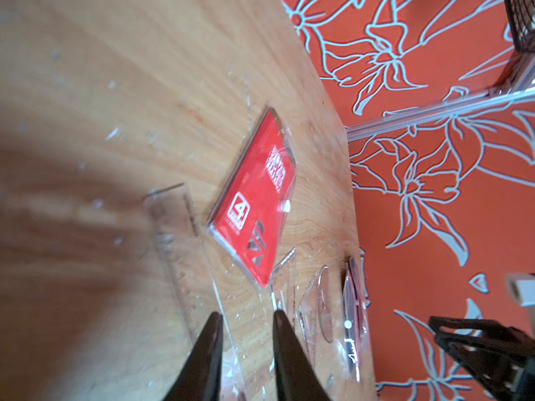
* **claw tip to the red card located at (246,222) distance:** 0.086 metres
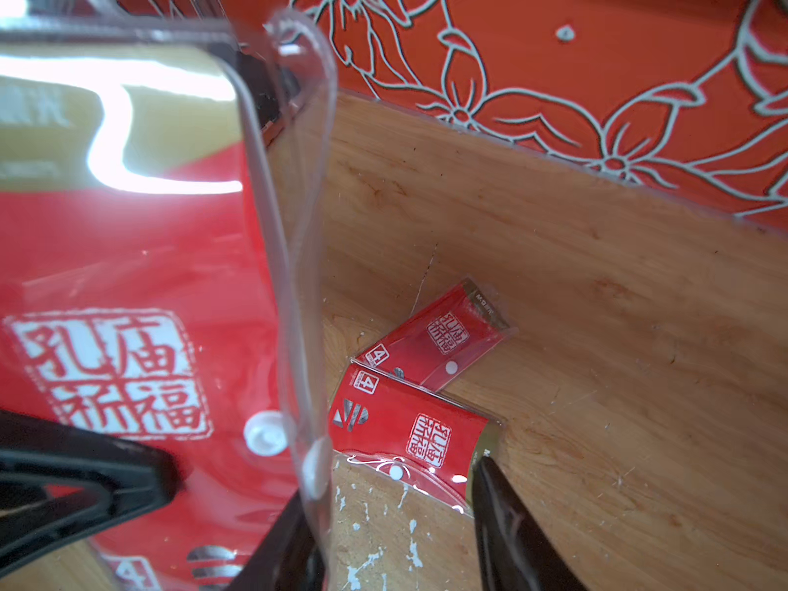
* **claw tip to the red card located at (456,329) distance:** 0.282 metres
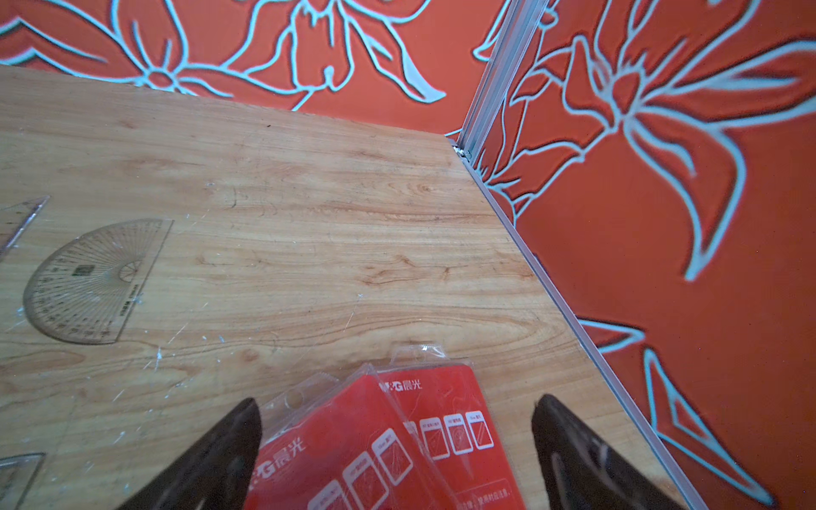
* **claw tip to the ruler set pouch located at (432,383) distance:** 0.094 metres
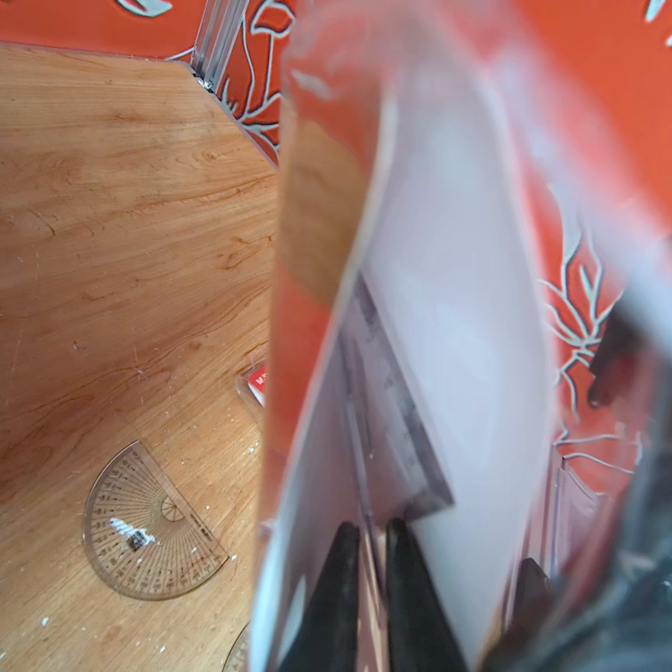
* **claw tip to the ruler located at (153,549) distance:** 0.213 metres
